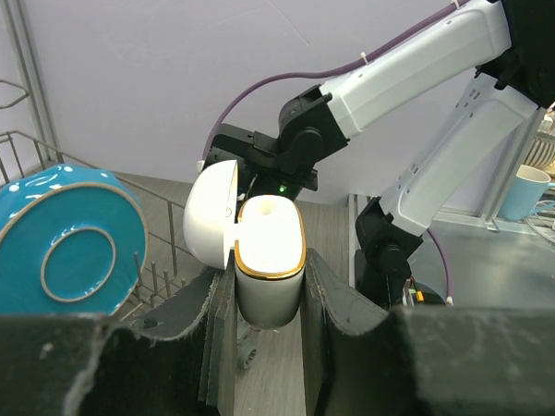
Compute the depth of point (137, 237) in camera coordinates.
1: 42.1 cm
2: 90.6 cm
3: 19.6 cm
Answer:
1
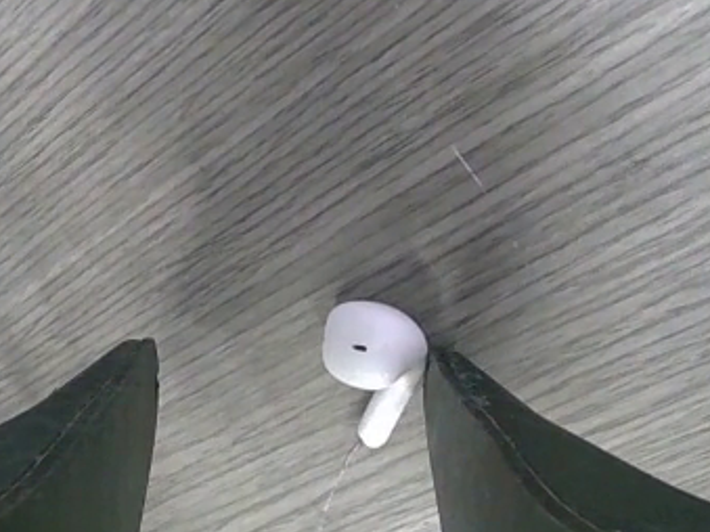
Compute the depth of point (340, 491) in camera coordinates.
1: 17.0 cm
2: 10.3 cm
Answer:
1
